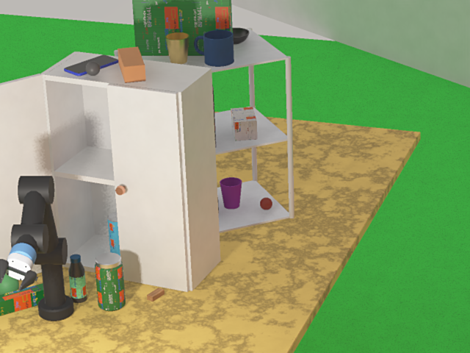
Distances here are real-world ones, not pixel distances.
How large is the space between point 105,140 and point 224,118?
0.462 meters

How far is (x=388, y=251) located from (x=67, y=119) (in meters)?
2.313

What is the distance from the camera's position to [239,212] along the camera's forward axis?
4504 millimetres

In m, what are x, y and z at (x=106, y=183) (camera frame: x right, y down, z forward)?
(-0.359, 0.020, 4.047)

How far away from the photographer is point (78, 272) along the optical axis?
399.6 centimetres

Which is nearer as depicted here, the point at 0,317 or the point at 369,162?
the point at 0,317

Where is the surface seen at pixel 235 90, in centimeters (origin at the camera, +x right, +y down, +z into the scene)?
(0.2, -47.1, 787.4)

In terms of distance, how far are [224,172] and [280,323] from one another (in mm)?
1011

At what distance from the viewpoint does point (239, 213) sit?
4.499m

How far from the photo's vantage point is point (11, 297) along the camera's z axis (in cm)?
398.8

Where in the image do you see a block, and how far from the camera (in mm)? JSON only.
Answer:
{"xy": [131, 65], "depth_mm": 3893}

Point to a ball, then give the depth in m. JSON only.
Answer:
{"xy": [92, 68], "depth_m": 3.939}

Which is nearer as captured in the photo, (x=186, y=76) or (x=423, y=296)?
(x=186, y=76)

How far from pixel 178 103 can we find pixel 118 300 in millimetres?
577

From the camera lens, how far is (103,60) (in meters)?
4.048

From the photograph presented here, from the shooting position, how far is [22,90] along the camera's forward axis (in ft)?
13.019

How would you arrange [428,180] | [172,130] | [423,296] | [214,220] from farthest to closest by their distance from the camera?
[428,180]
[423,296]
[214,220]
[172,130]

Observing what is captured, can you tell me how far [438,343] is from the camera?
540.8 cm

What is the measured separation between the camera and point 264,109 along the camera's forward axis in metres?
7.605
